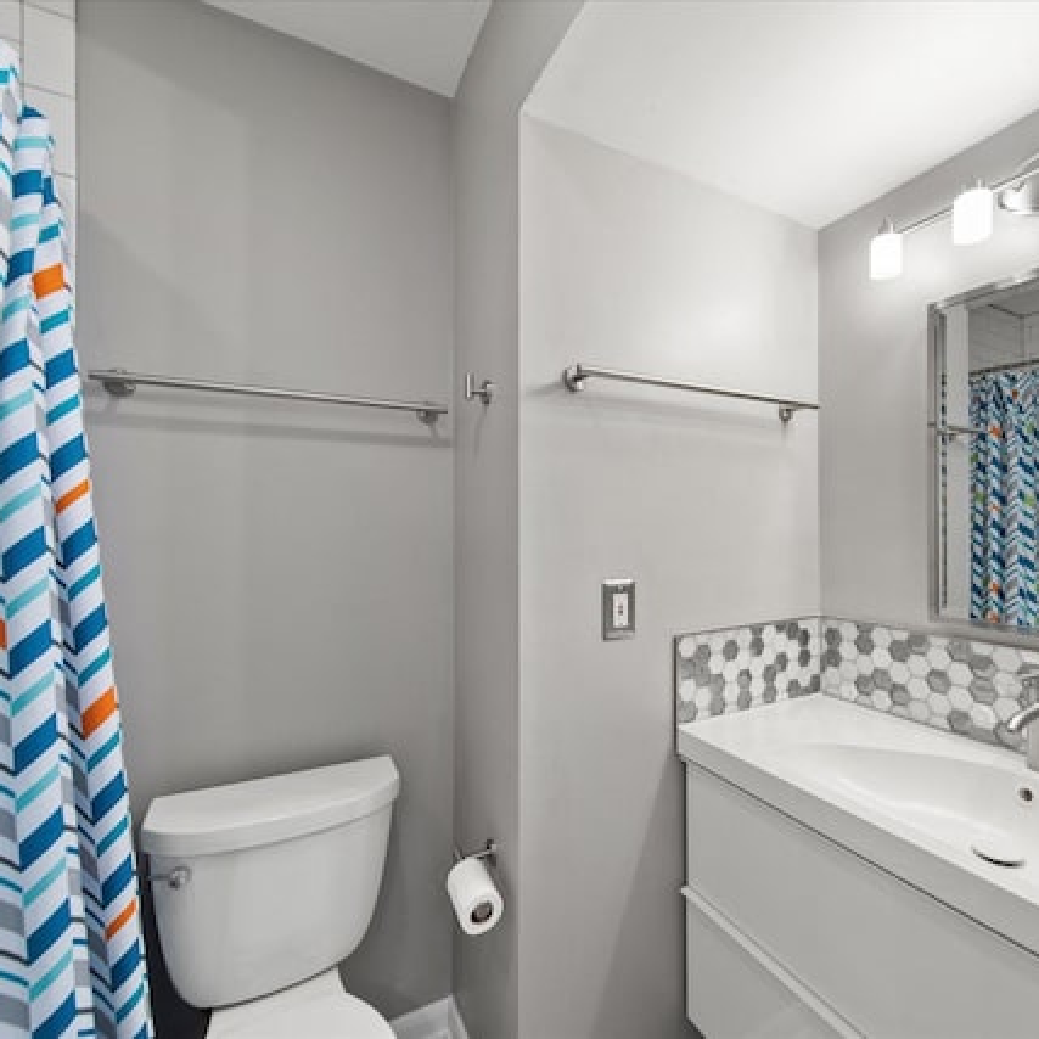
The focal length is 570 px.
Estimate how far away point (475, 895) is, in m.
1.08
